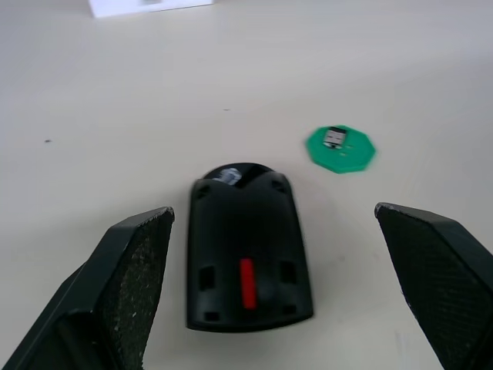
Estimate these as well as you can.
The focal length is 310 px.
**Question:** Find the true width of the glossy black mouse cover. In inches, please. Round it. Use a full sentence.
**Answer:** The glossy black mouse cover is approximately 2 inches in width.

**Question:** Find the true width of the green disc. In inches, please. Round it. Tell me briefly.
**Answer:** The green disc is approximately 2 inches in width.

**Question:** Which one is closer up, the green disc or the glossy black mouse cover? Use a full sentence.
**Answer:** Measured from the camera, the closer of the green disc and the glossy black mouse cover is the glossy black mouse cover.

